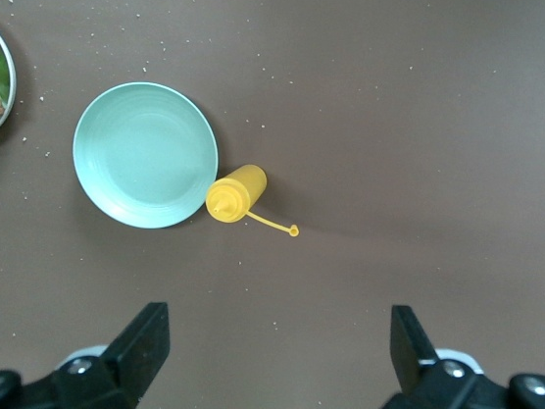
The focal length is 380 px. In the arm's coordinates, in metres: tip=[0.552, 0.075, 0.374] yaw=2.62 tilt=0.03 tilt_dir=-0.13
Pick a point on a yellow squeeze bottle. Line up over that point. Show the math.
Yellow squeeze bottle: pixel (232, 195)
Spot straight below the gripper: (305, 184)
Offset right in the picture ≈ -0.070 m
Offset up in the picture ≈ 0.011 m, ignoring height (the point only appears below the landing spot because of the viewpoint)
Picture right, in the arm's axes = (cos(yaw), sin(yaw)) = (cos(2.62), sin(2.62)) = (-0.867, 0.498)
Picture up, in the arm's axes = (-sin(yaw), cos(yaw)) = (-0.498, -0.867)
Move = offset right × picture right + offset up × picture up = -0.070 × (-0.867, 0.498) + 0.011 × (-0.498, -0.867) = (0.055, -0.044) m
Goal = tip + move = (0.552, 0.075) + (0.055, -0.044) = (0.607, 0.031) m
Distance to move = √(0.055² + (-0.044)²) = 0.070 m
Lined up before moving (within 0.02 m)? 0.070 ≥ 0.02, so no
